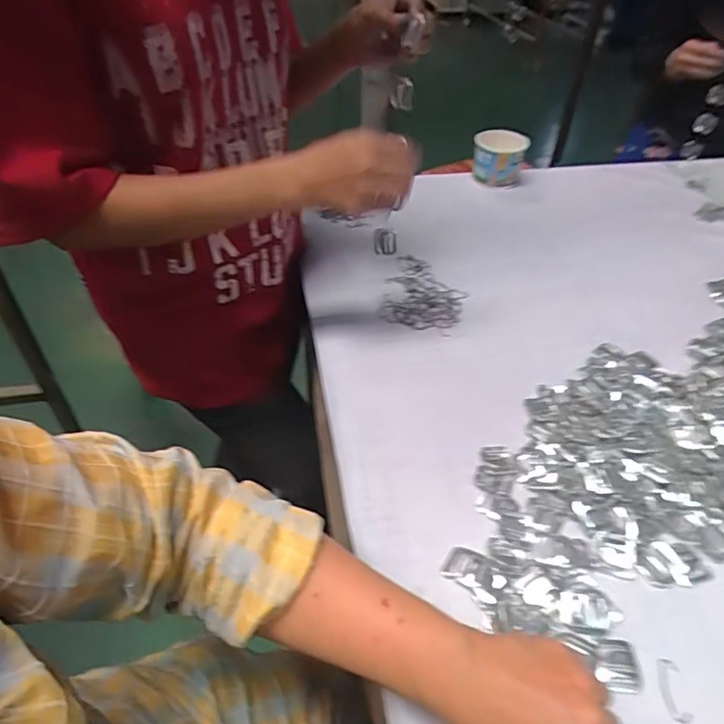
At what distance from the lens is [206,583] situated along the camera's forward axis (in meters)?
0.312

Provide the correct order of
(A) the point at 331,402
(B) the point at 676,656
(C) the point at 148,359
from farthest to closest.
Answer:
(C) the point at 148,359 → (A) the point at 331,402 → (B) the point at 676,656

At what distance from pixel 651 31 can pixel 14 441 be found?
160.6 centimetres

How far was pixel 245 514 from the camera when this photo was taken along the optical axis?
0.327 m

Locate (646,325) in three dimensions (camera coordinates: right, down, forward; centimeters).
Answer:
(36.7, -4.7, 67.4)

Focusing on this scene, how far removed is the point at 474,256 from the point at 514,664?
1.967 feet

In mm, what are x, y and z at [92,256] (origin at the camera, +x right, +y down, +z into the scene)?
(-283, -111, 551)

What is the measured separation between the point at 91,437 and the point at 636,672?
0.419 m

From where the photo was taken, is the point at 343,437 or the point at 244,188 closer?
the point at 244,188

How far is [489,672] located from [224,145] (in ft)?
1.722

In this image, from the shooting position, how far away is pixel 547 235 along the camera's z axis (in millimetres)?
798

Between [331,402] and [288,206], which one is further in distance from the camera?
[331,402]

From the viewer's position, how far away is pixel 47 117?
17.98 inches

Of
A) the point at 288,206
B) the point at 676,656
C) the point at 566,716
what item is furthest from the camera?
the point at 288,206

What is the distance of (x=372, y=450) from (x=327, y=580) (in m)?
0.215

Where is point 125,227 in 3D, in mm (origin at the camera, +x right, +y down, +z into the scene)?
(-219, -125, 484)

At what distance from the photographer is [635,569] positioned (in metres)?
0.442

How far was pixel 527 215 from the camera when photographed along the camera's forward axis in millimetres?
841

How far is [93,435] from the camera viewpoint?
12.51 inches

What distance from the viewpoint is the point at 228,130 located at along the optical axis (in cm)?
53.6

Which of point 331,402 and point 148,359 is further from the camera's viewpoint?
point 148,359

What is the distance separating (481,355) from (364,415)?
0.167 meters

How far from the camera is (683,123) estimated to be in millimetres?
1215
